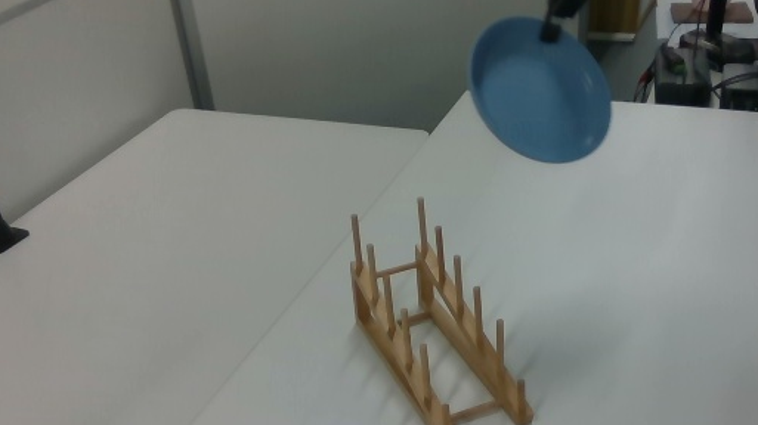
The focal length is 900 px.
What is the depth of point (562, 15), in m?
1.08
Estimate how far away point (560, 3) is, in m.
1.06
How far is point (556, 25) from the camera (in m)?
1.11
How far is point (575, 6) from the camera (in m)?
1.05
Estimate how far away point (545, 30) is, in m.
1.12
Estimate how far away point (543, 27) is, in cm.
112.9
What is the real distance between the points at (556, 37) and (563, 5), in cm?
6.5
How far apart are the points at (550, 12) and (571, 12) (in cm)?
3.0
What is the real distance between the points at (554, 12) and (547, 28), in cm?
4.3
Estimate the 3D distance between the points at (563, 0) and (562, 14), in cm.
3.3
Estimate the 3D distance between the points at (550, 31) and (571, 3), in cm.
6.4
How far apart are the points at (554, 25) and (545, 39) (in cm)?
2.1
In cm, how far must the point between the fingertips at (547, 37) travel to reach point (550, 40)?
1.0
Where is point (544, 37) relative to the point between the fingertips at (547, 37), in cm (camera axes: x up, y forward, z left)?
-0.3, -1.0, 0.5
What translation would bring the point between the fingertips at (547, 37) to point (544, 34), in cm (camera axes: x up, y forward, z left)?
-0.1, -1.3, 0.6
